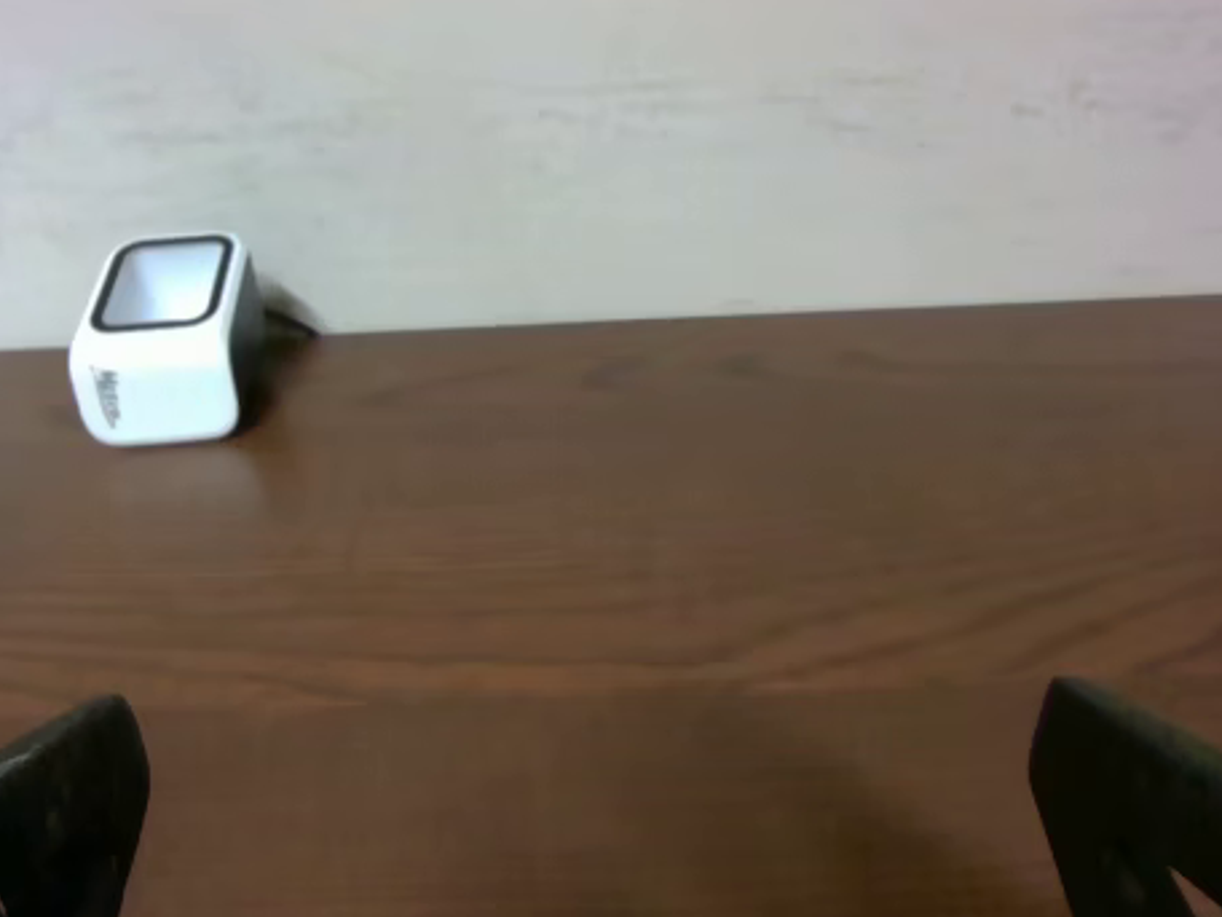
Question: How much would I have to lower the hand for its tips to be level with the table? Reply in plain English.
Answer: The tool tip's height over the table is 0.162 metres.

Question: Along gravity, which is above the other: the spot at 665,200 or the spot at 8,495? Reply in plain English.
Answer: The one that's higher is the spot at 665,200.

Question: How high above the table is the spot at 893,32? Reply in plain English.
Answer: The spot at 893,32 is 0.178 metres above the table.

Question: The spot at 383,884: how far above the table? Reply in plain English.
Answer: Measured up from the table, the spot at 383,884 is at 0.000 metres.

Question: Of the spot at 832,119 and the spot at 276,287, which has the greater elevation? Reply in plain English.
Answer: Of the spot at 832,119 and the spot at 276,287, the spot at 832,119 is higher.

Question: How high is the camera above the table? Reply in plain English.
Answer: The lens's height over the table is 0.241 metres.

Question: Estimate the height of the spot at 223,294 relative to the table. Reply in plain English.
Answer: Relative to the table, the height of the spot at 223,294 is 0.072 metres.

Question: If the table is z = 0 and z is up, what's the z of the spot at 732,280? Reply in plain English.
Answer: The spot at 732,280 is 0.025 metres above the table.

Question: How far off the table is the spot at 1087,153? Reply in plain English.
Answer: Measured up from the table, the spot at 1087,153 is at 0.100 metres.

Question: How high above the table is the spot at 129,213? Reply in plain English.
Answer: Measured up from the table, the spot at 129,213 is at 0.095 metres.

